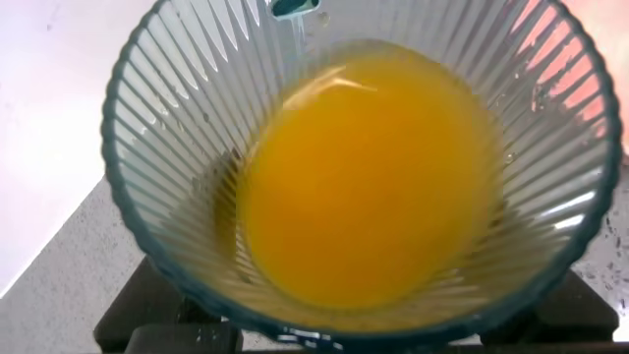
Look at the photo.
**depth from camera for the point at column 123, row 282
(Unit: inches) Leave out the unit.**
14.8

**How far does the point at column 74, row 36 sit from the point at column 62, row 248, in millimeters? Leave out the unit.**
326

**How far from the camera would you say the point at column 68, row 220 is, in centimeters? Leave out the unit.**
46.5

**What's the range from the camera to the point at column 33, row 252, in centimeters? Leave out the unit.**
49.4

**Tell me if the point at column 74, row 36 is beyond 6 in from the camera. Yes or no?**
yes

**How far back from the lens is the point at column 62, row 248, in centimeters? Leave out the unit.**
46.1

